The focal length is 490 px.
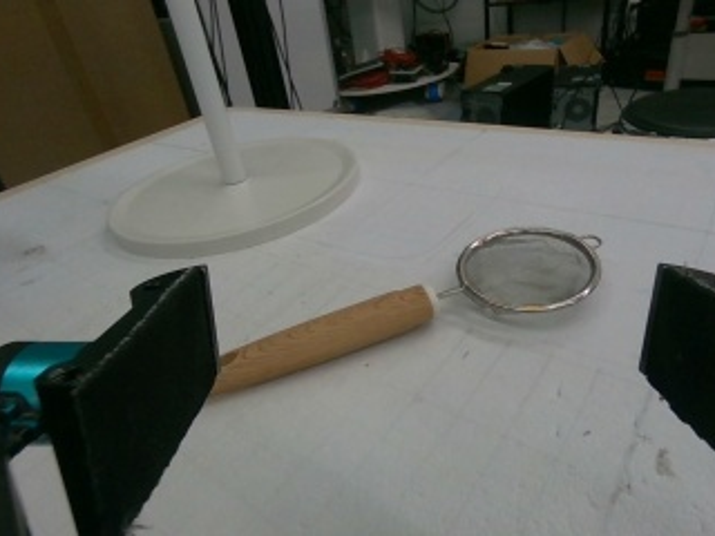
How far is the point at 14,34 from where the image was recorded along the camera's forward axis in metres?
1.651

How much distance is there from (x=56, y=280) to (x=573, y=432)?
13.25 inches

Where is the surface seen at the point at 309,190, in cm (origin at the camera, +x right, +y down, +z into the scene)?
(-3.6, -5.9, 37.2)

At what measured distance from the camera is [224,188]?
0.409 m

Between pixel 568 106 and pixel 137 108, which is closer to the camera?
pixel 568 106

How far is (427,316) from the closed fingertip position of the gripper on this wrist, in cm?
11.6

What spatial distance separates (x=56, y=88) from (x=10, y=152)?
11.07 inches

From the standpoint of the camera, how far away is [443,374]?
0.208 m

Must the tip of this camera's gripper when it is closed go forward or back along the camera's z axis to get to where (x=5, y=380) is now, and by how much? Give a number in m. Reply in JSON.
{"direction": "back", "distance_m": 0.039}

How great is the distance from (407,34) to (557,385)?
144.61 inches

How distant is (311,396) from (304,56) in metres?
2.670

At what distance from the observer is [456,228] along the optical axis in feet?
1.015

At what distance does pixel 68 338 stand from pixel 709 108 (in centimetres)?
117.3

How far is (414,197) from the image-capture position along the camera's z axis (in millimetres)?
357

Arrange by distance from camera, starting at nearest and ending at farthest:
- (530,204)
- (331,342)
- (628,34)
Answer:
(331,342), (530,204), (628,34)

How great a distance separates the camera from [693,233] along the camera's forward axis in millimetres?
262

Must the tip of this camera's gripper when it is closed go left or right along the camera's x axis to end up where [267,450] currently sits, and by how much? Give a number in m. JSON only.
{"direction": "left", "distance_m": 0.049}

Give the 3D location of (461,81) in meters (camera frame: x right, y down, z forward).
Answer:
(0.682, -1.221, 3.144)

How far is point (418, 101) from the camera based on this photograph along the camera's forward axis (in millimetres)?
3006

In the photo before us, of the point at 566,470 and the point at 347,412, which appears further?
the point at 347,412

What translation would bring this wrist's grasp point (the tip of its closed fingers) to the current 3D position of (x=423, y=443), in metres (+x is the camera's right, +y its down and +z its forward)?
(0.011, 0.059, 0.069)

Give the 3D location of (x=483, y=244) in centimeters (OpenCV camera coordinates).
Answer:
(7.0, -1.3, 26.6)

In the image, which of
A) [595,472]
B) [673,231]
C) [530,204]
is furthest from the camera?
[530,204]

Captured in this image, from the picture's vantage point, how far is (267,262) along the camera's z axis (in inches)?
12.33

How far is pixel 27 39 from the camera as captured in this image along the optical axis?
5.507 feet

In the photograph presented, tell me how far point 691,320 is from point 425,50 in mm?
3478
